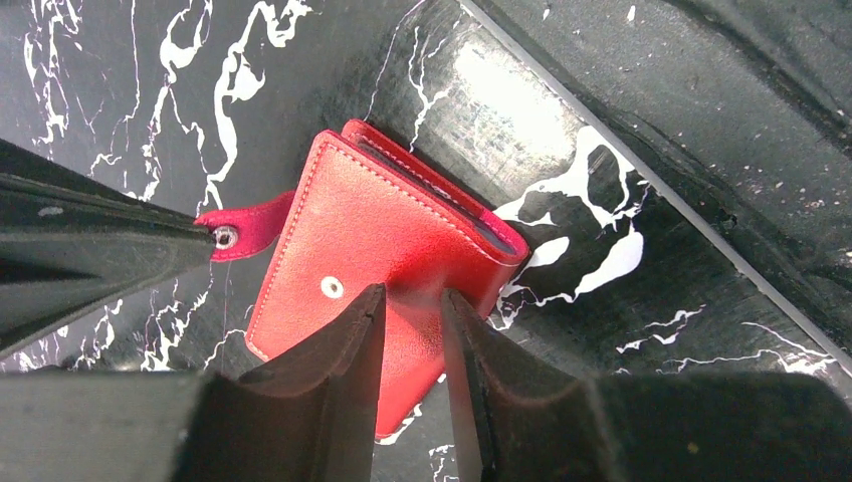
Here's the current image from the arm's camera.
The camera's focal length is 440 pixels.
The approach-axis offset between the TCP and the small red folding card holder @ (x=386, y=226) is 1 cm.
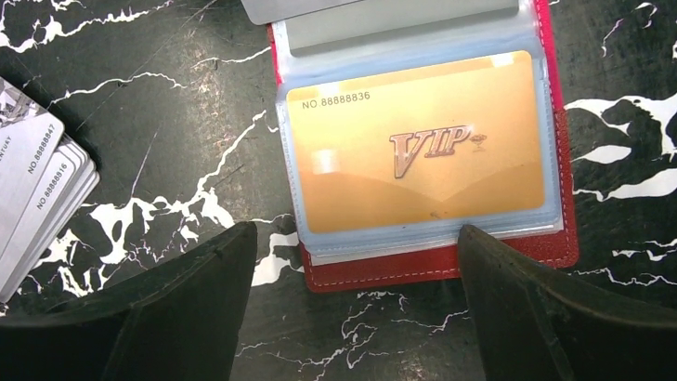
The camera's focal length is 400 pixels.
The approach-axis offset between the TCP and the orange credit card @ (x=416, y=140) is 2 cm.
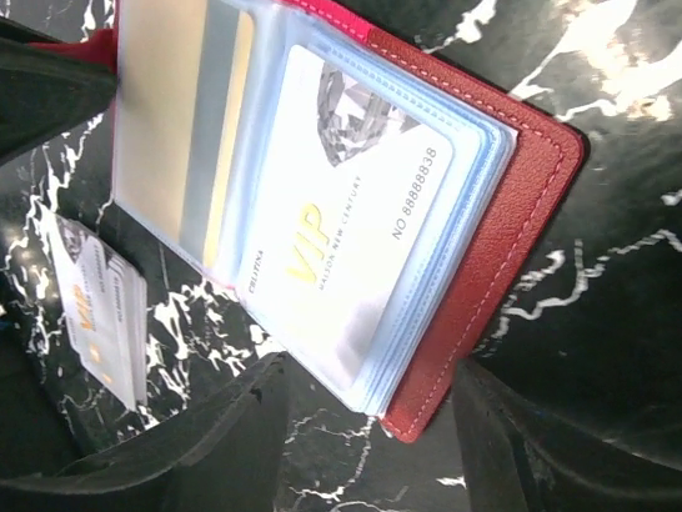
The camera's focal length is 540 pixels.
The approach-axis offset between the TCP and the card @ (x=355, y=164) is 3 cm.
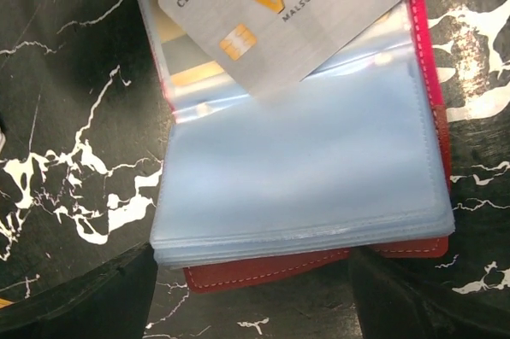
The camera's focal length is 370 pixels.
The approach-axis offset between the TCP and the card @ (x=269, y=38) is 4 cm.
